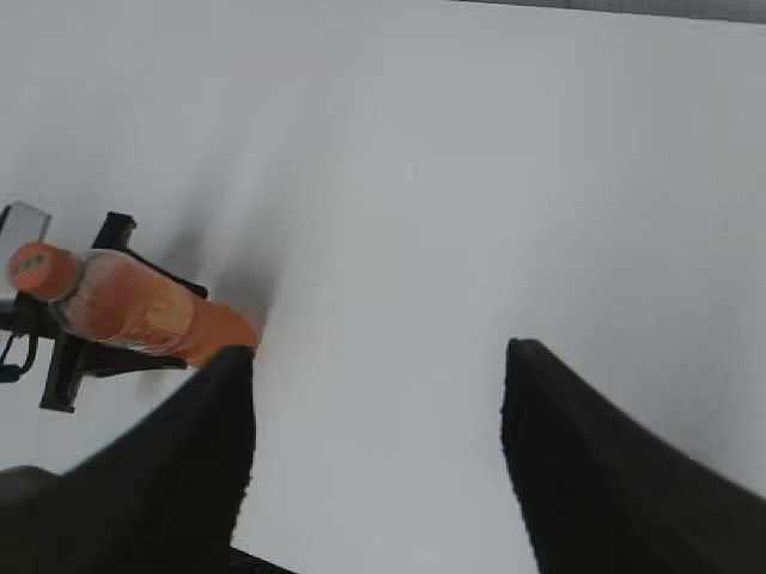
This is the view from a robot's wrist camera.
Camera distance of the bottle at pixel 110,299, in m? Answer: about 0.37m
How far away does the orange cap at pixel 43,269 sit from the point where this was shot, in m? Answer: about 0.33m
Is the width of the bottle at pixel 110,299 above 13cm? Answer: no
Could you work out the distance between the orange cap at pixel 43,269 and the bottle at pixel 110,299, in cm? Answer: about 5cm
